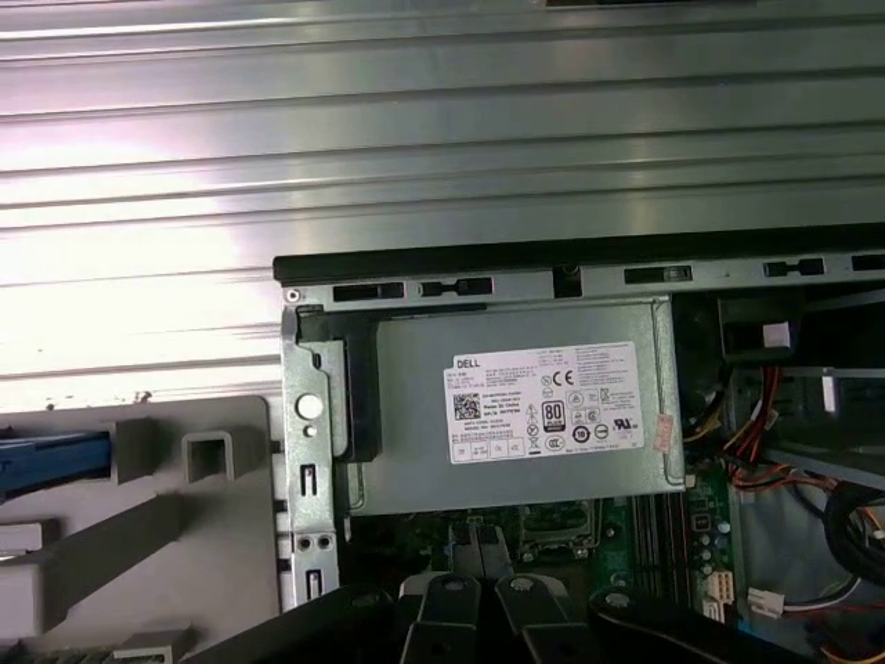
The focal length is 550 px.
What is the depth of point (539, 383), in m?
0.217
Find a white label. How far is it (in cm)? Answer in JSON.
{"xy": [539, 401], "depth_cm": 21.7}
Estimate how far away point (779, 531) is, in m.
0.373
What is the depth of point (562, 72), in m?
0.388
